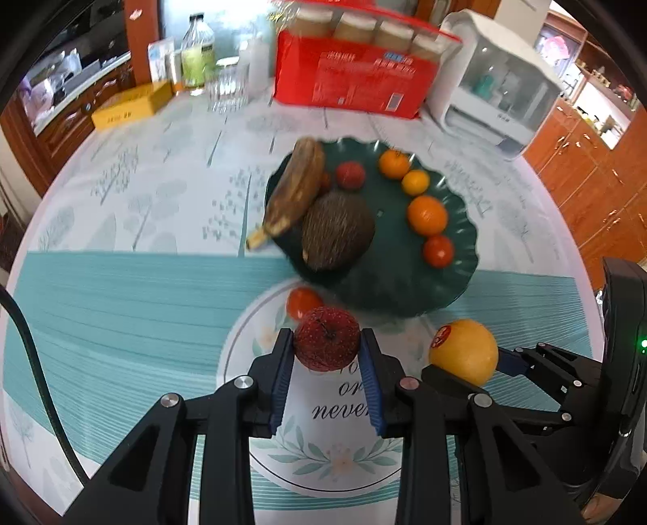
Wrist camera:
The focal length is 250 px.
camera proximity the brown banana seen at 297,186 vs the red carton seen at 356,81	brown banana
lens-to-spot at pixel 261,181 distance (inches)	11
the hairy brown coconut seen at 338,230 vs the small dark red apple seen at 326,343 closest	small dark red apple
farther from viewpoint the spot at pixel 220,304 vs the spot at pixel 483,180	spot at pixel 483,180
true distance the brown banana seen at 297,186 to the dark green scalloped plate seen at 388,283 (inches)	5
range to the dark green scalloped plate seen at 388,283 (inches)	9
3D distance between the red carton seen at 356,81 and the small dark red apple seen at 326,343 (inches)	17
